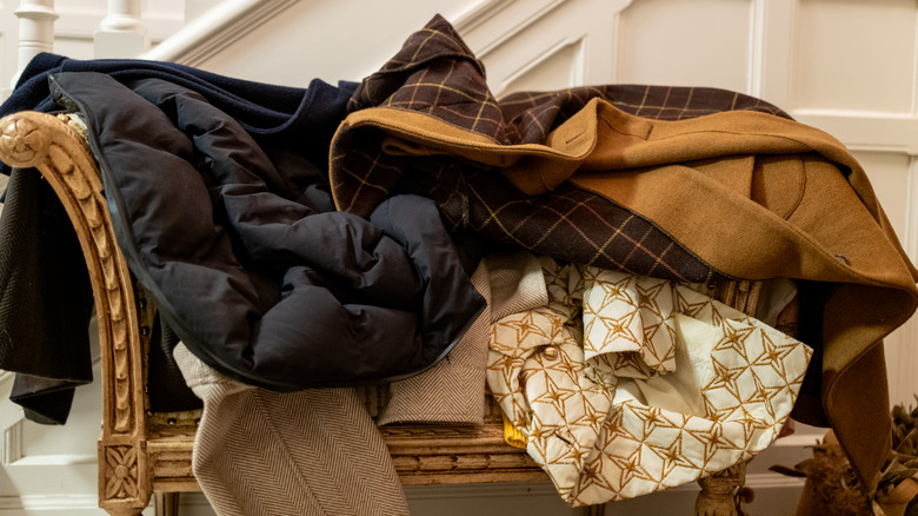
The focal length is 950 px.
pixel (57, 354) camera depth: 1.34 meters
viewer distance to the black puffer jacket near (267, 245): 1.24 meters
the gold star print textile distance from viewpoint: 1.39 meters
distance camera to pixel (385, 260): 1.27 meters
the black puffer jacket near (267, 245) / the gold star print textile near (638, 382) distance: 0.57 meters
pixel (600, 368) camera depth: 1.37 meters
